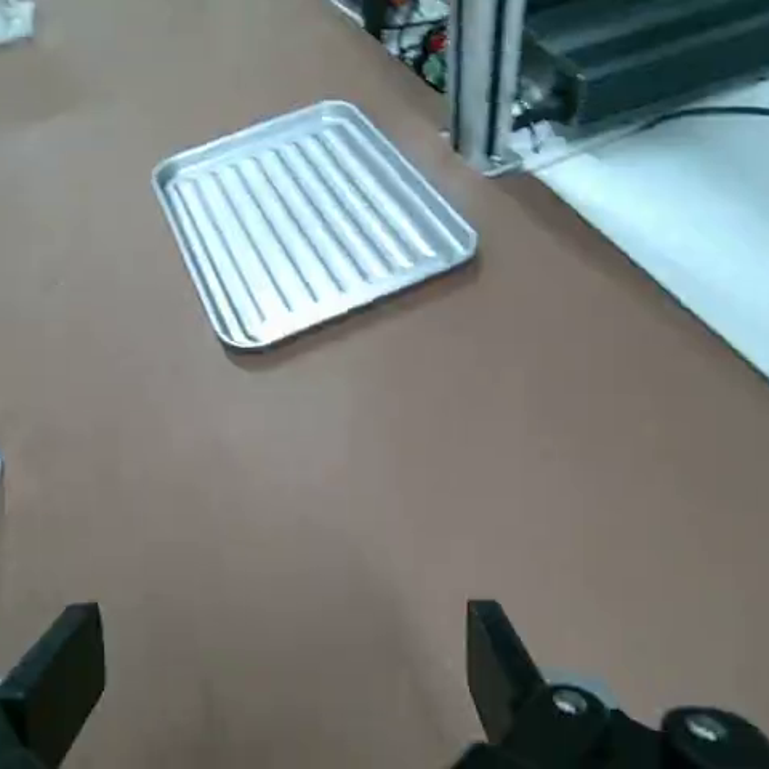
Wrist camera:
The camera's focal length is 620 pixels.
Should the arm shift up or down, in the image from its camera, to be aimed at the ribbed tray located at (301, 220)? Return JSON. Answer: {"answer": "up"}
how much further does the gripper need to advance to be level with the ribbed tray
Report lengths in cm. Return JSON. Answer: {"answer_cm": 36.1}
